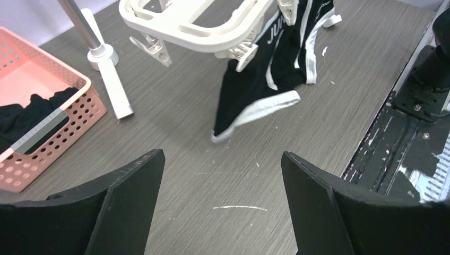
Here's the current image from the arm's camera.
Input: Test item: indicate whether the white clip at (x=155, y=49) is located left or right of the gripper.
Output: left
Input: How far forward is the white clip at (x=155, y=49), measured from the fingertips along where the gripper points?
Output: I'd say 14.1 centimetres.
